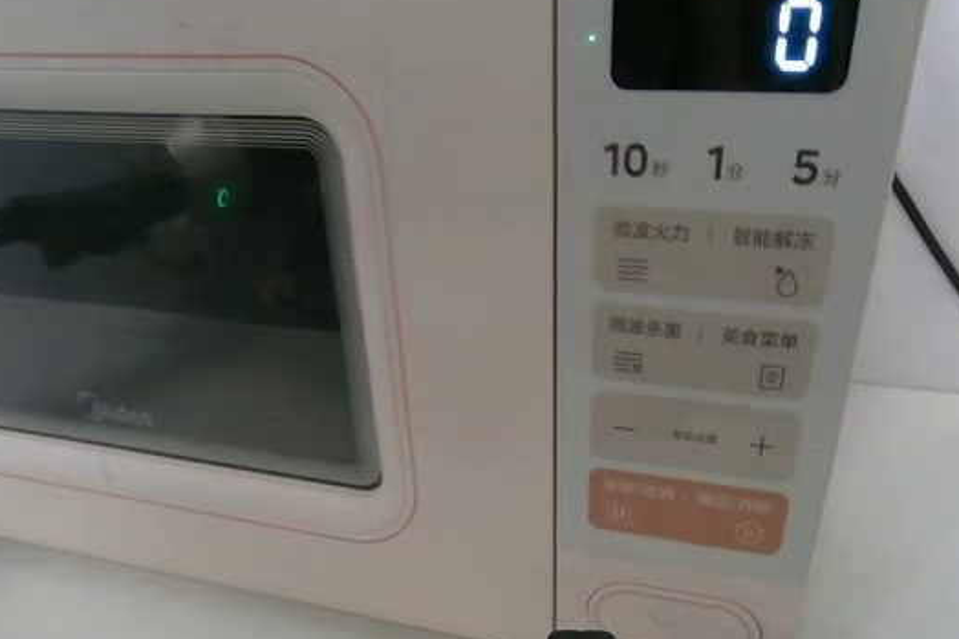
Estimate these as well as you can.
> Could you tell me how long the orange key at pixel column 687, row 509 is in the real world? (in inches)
2.3 inches
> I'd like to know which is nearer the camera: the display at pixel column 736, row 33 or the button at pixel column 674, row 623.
The display
